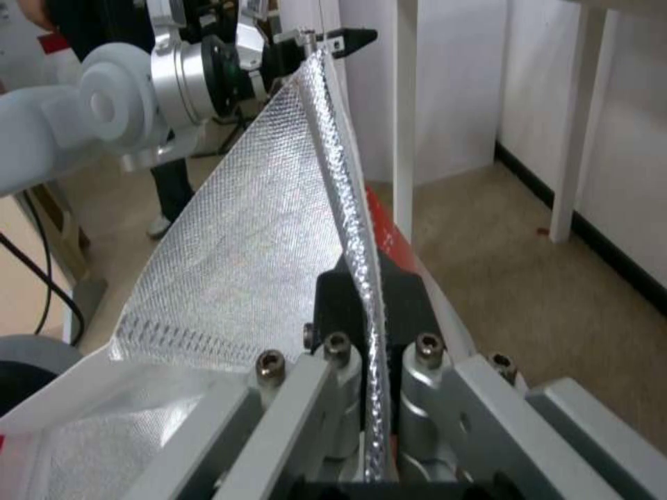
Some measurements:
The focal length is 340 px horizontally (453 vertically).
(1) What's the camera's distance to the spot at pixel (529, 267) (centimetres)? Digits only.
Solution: 104.1
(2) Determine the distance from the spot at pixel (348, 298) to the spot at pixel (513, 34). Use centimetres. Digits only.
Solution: 143.8
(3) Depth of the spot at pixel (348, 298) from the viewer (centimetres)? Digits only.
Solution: 11.3
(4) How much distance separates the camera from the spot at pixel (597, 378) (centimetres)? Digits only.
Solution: 77.8
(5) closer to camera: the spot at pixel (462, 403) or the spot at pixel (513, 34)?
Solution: spot at pixel (462, 403)
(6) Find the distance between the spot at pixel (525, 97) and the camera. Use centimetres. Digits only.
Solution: 123.3
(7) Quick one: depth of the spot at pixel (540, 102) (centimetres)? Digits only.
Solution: 116.2
